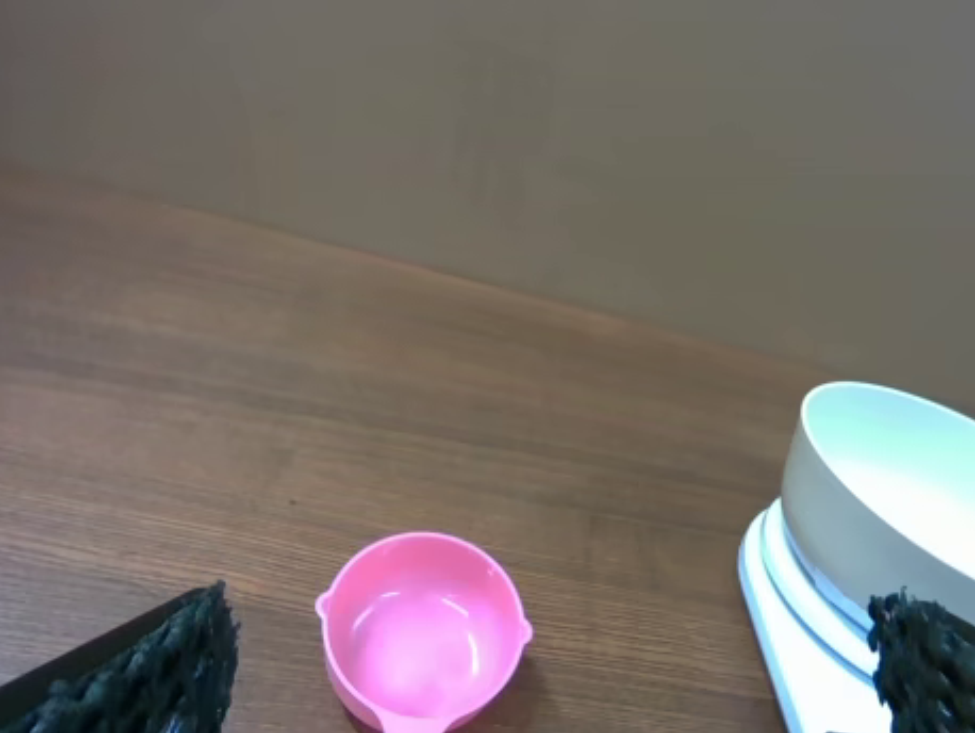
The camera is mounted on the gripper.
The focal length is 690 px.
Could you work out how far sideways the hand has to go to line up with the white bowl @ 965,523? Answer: right: 22.2 cm
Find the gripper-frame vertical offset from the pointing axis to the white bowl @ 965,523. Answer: down: 16.7 cm
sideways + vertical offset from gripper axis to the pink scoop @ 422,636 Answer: left: 5.9 cm; down: 14.0 cm
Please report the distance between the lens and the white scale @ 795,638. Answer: ~31.8 cm
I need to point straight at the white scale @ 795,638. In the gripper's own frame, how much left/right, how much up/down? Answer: right: 10.4 cm; down: 17.3 cm
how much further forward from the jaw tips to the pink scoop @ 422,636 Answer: ~13.4 cm
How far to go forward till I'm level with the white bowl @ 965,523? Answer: ~24.3 cm
